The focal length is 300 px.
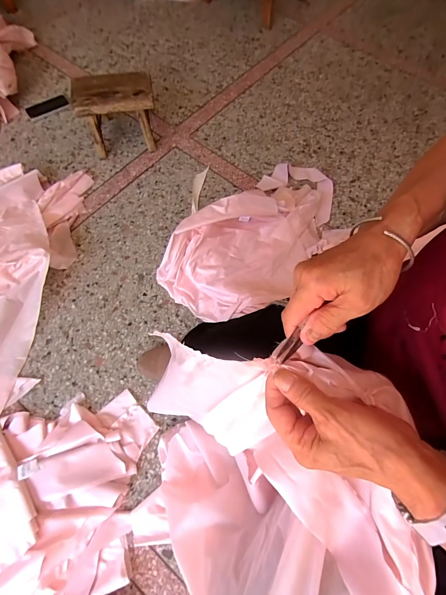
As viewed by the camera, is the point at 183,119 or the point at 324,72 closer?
the point at 183,119

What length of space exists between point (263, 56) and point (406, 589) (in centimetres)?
173.4

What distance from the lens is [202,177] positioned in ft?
3.424

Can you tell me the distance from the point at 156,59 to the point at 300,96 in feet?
2.115

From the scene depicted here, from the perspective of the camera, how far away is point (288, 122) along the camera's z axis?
1159 millimetres

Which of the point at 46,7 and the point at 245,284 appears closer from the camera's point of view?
the point at 245,284

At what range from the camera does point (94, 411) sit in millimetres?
754

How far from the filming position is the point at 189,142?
3.637 ft

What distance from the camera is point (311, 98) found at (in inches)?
48.29

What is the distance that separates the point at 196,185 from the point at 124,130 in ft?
1.248

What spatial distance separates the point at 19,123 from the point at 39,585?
1.378 m

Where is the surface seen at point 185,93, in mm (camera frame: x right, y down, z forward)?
(-149, -823, 1206)

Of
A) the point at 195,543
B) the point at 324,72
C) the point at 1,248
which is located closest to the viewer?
the point at 195,543

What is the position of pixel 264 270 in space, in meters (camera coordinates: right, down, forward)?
(0.119, -0.077, 0.859)

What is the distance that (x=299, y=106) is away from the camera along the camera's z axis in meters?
1.214

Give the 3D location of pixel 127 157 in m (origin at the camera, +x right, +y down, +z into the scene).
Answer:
(-0.343, -0.504, 1.074)

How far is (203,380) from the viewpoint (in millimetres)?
346

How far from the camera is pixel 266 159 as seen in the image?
108.9cm

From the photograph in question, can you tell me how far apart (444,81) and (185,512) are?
70.11 inches

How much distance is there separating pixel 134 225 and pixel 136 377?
478 mm

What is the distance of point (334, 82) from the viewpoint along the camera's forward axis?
4.117ft

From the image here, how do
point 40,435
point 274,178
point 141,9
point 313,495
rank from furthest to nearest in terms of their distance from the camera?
point 141,9, point 274,178, point 40,435, point 313,495

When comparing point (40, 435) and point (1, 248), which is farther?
point (1, 248)
